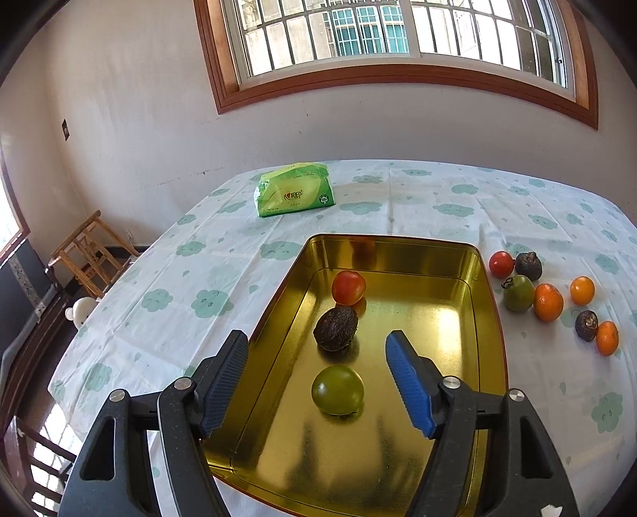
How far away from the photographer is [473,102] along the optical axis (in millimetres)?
520

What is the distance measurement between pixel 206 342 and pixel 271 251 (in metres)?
0.154

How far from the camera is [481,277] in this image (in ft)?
0.601

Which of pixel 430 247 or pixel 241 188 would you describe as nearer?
pixel 430 247

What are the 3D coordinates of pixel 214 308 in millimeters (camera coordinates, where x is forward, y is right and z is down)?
(266, -119, 45)

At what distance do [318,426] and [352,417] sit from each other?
2.6 cm

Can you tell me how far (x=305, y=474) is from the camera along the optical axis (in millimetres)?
126

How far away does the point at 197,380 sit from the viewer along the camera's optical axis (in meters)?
0.072

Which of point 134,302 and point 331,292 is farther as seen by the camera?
point 134,302

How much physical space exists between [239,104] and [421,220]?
0.829 metres

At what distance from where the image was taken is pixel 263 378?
185mm

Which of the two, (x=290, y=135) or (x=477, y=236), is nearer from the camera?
(x=477, y=236)

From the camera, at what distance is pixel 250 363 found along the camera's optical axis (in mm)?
165

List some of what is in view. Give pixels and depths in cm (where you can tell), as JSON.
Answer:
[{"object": "dark wrinkled fruit", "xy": [335, 328], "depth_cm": 18.7}, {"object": "gold metal tray", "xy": [490, 318], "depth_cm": 15.4}, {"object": "red tomato", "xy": [348, 287], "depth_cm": 22.5}, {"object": "wooden chair", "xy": [86, 255]}, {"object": "green tomato", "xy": [337, 390], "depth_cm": 14.7}, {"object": "green tissue pack", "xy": [295, 195], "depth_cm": 39.6}]

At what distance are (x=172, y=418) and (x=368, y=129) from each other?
0.859m

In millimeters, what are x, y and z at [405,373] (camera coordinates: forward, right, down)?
(83, 34, 39)

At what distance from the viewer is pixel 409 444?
0.131 metres

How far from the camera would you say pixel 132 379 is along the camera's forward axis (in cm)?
19.6
